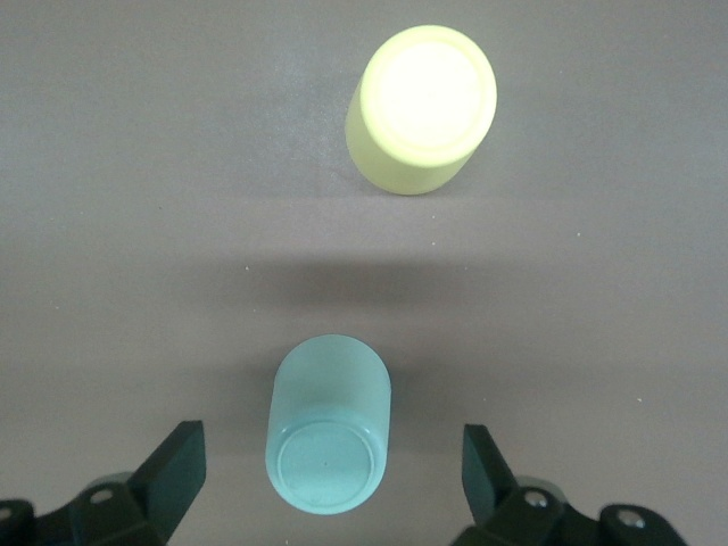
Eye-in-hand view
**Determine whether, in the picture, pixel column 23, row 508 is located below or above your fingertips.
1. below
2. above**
1. below

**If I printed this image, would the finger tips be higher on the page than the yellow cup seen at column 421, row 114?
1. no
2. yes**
1. no

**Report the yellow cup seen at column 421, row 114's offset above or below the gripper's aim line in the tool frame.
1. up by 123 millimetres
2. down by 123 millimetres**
1. up by 123 millimetres

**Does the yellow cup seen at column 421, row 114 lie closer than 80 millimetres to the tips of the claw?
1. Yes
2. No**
2. No

